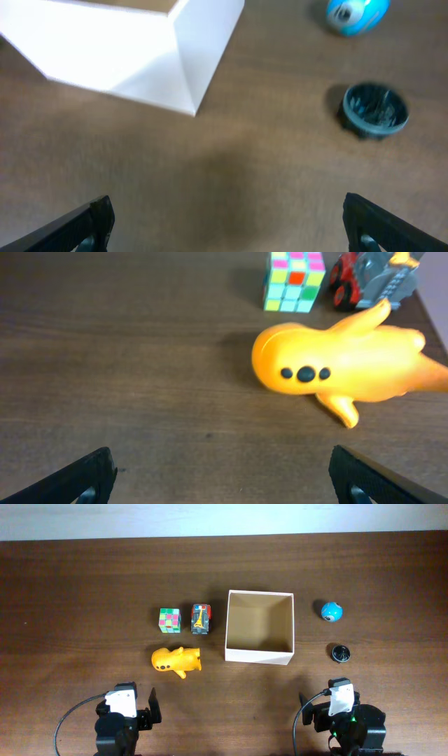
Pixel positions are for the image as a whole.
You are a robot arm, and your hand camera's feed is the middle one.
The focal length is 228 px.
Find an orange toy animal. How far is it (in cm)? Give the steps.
Pixel: (344, 363)
Edges: (267, 387), (421, 350)
Size in pixels = sqrt((421 - 267)^2 + (387 - 350)^2) = 158 px
Physical size: about 12.2 cm
Depth = focal length * physical size / size in pixels = 228 * 12.2 / 158 = 17.6 cm
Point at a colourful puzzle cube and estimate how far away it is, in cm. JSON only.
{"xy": [294, 280], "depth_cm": 24.4}
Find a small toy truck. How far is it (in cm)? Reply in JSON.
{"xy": [375, 280], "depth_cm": 22.5}
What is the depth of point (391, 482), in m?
0.064
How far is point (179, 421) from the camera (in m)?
0.202
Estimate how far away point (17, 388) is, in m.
0.218
